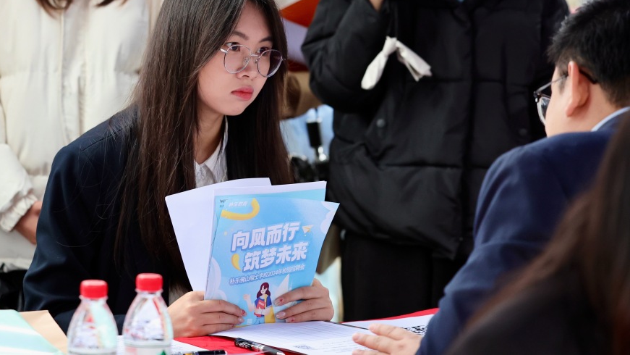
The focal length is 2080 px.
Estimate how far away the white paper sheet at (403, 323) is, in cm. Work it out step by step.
Opposite edges: (343, 324), (434, 315)
Actual size ≈ 20.2 cm
Size in the image = √((434 − 343)² + (324 − 315)²) = 91 px
Distance = focal length × actual size ÷ size in the image = 2080 × 20.2 ÷ 91 = 461.7 cm
